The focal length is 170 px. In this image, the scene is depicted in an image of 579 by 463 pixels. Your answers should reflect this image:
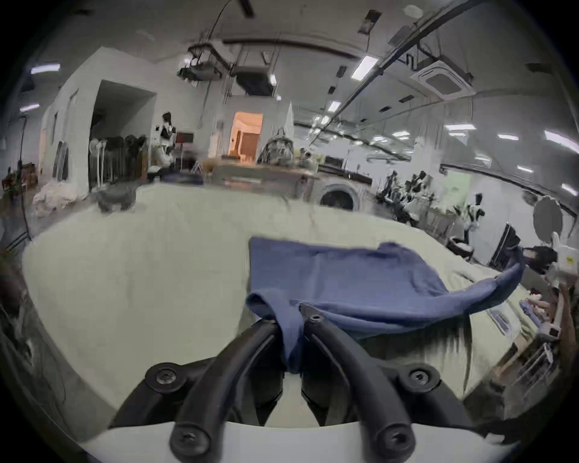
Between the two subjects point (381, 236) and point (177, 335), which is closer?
point (177, 335)

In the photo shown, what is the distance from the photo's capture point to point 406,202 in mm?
4084

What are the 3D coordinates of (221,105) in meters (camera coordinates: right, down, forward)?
(-2.436, -4.535, 4.759)

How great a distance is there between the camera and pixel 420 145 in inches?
189.60

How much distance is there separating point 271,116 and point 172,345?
6.810 m

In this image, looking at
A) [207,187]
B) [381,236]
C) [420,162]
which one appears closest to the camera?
[381,236]

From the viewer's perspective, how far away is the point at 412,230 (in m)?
0.993

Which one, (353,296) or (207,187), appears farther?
(207,187)

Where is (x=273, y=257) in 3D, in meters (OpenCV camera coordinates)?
(-0.040, 0.063, 0.419)

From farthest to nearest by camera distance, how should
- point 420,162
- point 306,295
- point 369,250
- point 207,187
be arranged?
point 420,162 → point 207,187 → point 369,250 → point 306,295

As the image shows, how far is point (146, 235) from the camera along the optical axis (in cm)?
35.9

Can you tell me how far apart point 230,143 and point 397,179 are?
664.9 cm

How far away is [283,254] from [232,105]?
7081 mm

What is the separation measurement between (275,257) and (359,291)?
21.6 centimetres

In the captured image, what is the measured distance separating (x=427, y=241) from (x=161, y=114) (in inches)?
234.98

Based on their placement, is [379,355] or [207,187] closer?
[379,355]

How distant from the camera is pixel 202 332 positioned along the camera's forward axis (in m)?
0.206

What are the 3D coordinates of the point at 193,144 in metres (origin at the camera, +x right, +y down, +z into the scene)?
(-3.370, -3.088, 4.920)

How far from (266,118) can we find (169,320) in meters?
6.779

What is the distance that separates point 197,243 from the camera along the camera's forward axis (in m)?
0.397

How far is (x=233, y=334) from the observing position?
0.219 meters

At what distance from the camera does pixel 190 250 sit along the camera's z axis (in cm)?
36.6

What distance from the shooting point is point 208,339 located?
19.8 centimetres
